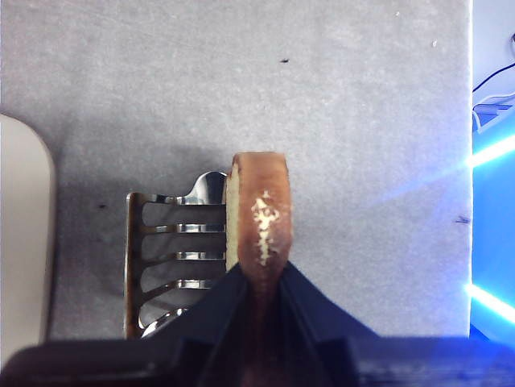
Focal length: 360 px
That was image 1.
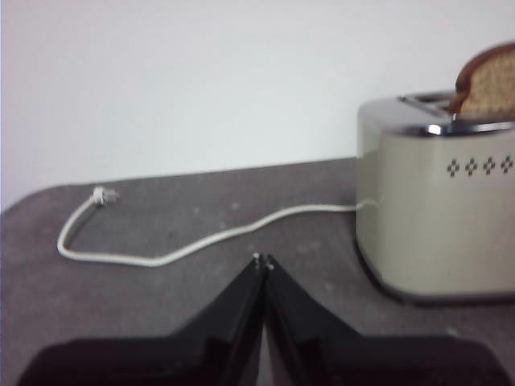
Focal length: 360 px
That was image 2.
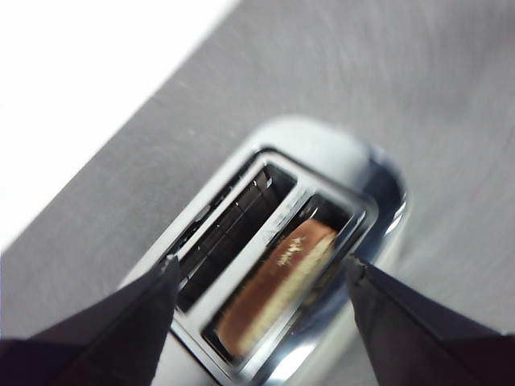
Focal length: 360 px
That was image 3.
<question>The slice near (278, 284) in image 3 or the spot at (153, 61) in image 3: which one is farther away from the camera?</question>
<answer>That would be the spot at (153, 61) in image 3.</answer>
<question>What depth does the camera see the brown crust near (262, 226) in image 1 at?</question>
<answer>Roughly 10.1 cm from the viewpoint.</answer>
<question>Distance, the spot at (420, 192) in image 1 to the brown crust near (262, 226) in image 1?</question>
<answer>The distance is about 18.3 cm.</answer>
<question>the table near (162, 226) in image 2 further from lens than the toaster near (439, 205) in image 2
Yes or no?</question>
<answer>Yes</answer>
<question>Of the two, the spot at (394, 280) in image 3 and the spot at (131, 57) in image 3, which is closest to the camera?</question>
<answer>Closer: the spot at (394, 280) in image 3</answer>
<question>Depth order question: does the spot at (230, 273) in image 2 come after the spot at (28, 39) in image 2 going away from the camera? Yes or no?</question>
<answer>No</answer>
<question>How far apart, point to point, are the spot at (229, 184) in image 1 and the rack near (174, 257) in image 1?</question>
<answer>I get 10.7 cm.</answer>
